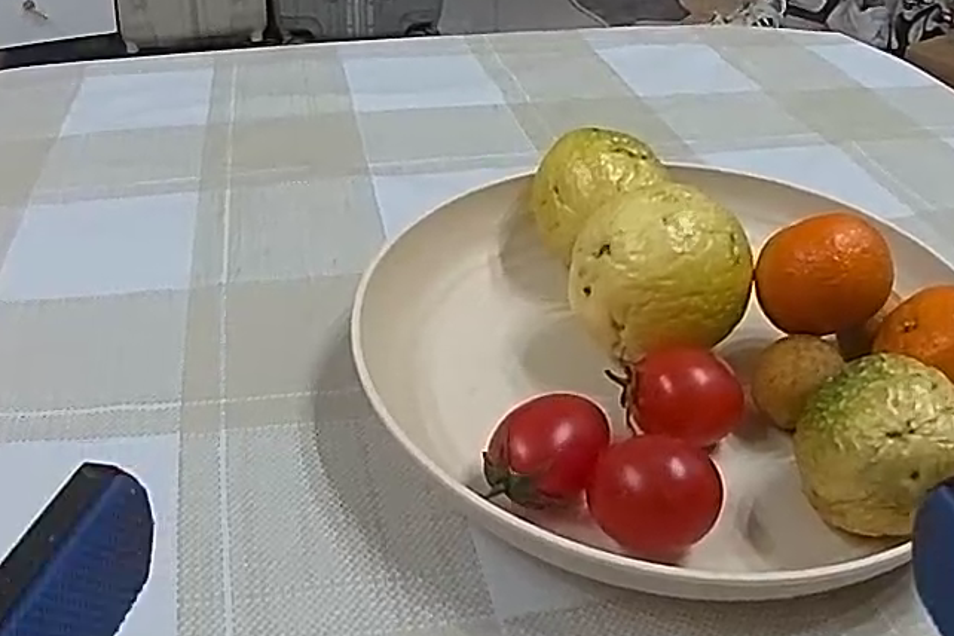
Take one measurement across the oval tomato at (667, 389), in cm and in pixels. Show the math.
Actual size ~ 4.1 cm
Endpoints: (620, 378), (743, 408)
Size in the image = sqrt((743 - 620)**2 + (408 - 378)**2) = 127 px
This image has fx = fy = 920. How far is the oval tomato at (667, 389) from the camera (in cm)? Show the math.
Distance from the camera = focal length * actual size / size in the image = 920 * 4.1 / 127 = 29.7 cm
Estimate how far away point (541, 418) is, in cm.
26.2
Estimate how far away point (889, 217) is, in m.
0.455
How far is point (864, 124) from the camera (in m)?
0.566
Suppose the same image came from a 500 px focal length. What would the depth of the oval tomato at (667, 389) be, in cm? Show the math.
Distance from the camera = focal length * actual size / size in the image = 500 * 4.1 / 127 = 16.1 cm
